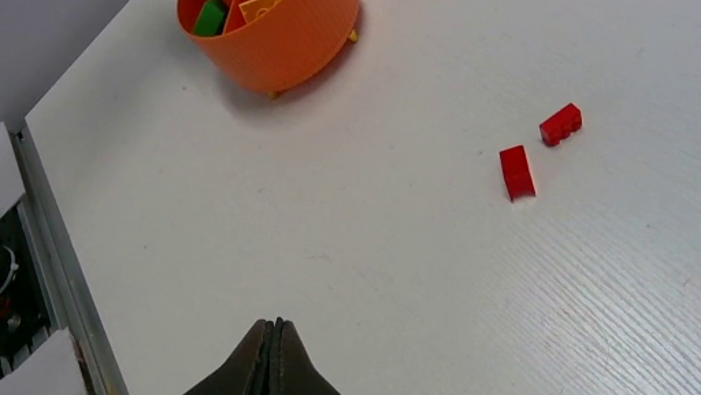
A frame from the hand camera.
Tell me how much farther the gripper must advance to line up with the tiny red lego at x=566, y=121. 8.3 in
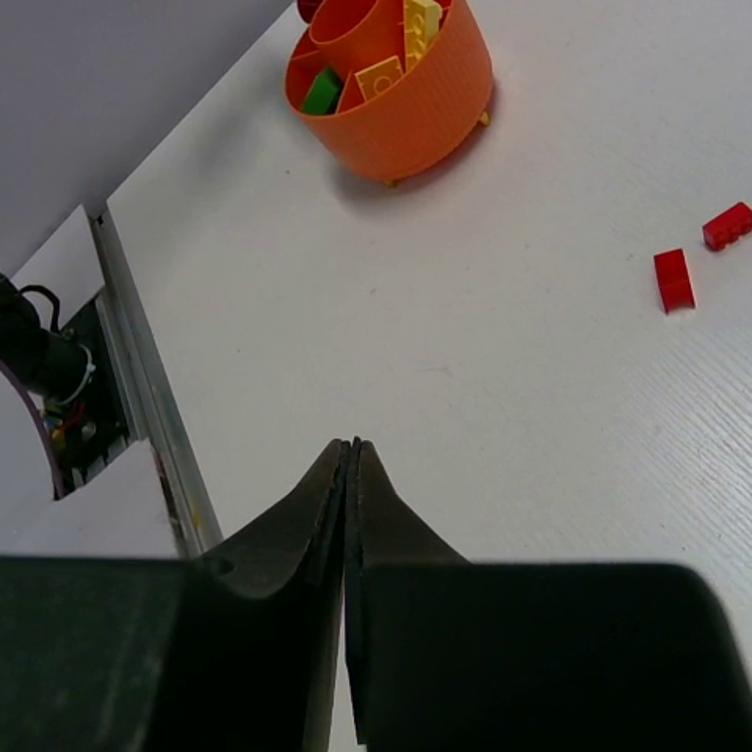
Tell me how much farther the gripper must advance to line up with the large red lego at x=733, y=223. 7.9 in
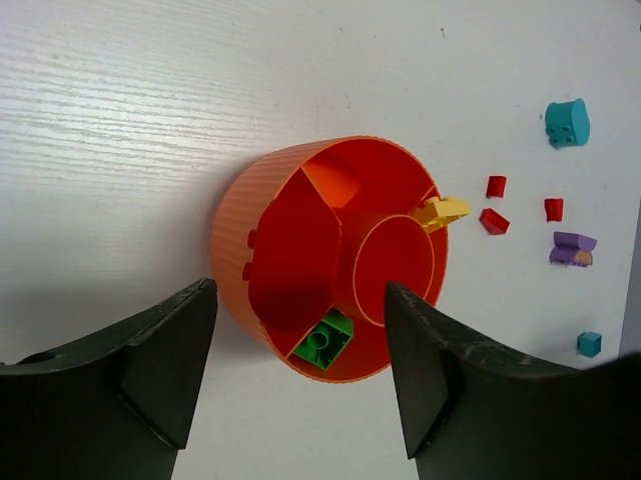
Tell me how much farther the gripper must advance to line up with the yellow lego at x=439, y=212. 3.2 in
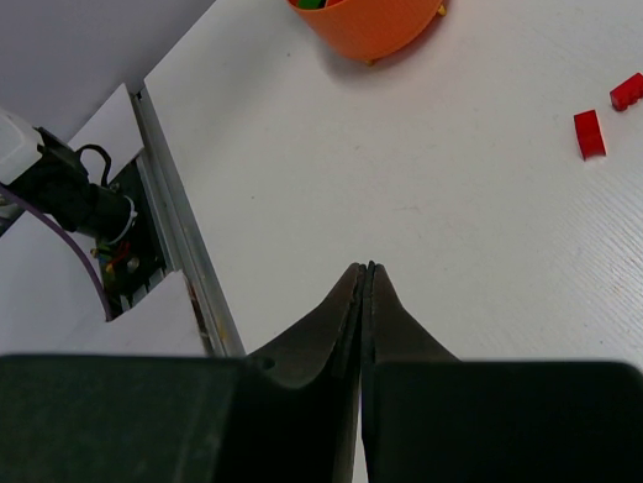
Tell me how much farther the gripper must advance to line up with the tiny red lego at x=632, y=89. 8.3 in
